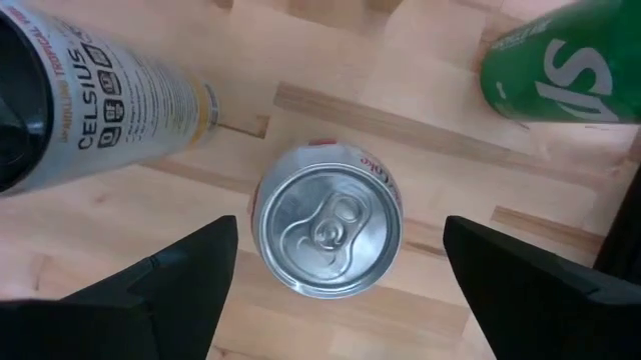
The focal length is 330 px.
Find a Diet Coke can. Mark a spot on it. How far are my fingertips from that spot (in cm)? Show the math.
Where the fingertips would meet: at (350, 232), depth ≈ 10.9 cm
Diet Coke can: at (328, 233), depth ≈ 12.2 cm
Ahead = object depth - fingertip depth = 12.2 - 10.9 = 1.3 cm
Right of the fingertips ≈ -0.7 cm
Down from the fingertips ≈ 0.3 cm
Straight-line distance = √(ahead² + right² + down²) = √(1.3² + (-0.7)² + 0.3²) = 1.5 cm
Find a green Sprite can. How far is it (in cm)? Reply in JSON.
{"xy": [561, 65], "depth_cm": 15.5}
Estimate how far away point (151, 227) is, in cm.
24.9
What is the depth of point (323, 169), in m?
0.121
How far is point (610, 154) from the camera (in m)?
0.246
